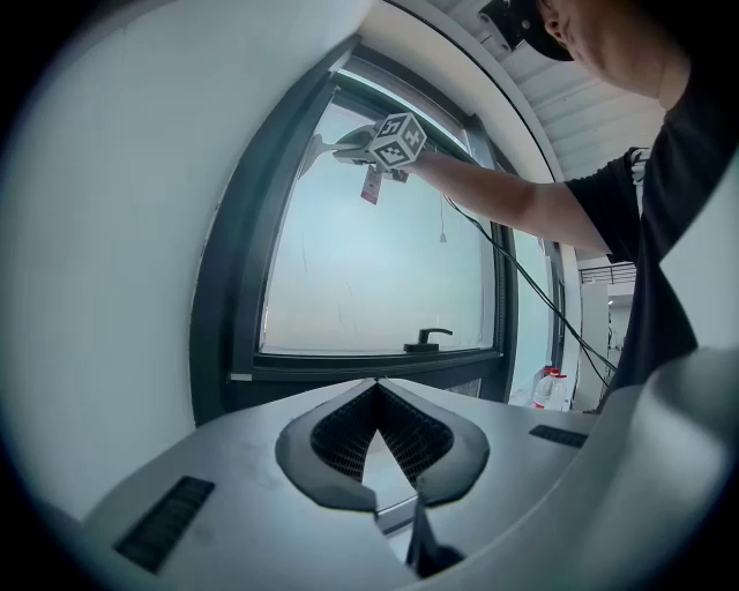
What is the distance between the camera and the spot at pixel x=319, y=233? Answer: about 375 millimeters
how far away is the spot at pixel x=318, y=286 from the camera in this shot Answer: about 367 millimeters
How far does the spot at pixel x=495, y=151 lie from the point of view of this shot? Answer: about 1023 millimeters
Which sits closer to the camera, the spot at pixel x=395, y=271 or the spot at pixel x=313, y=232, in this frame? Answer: the spot at pixel x=313, y=232
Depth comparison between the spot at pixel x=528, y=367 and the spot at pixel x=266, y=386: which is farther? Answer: the spot at pixel x=528, y=367
